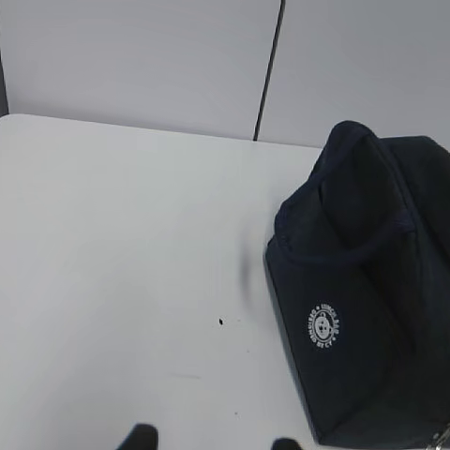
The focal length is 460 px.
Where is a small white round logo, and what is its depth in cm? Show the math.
Position in the image: (322, 322)
Edges: (323, 304), (323, 348)
Apparent size = 348 - 304 = 44 px
Physical size: about 3.4 cm
Depth = focal length * physical size / apparent size = 460 * 3.4 / 44 = 35.5 cm
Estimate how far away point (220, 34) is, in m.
0.596
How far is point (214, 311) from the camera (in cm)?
43.7
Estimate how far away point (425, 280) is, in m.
0.302
